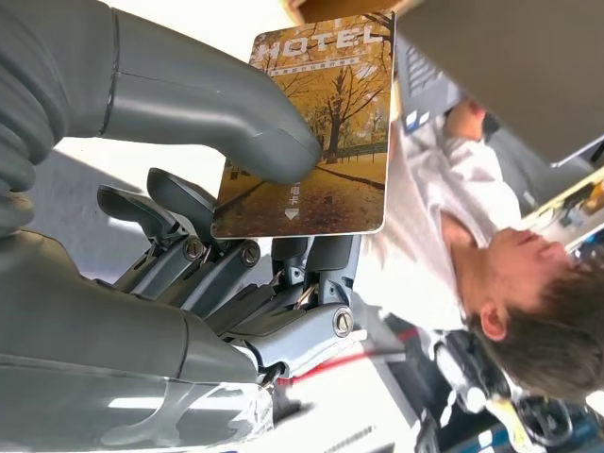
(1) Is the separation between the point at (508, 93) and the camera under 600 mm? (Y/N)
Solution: Y
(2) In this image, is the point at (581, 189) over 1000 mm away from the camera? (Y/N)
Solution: Y
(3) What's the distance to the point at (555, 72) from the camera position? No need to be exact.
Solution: 326 mm
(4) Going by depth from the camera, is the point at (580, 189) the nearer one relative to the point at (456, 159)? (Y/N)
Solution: N
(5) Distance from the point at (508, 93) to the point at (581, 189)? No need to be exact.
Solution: 2541 mm
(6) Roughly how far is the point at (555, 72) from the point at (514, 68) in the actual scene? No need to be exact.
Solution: 31 mm
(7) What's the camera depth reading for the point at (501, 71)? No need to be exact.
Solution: 346 mm
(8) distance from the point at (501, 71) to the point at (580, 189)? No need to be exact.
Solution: 2527 mm
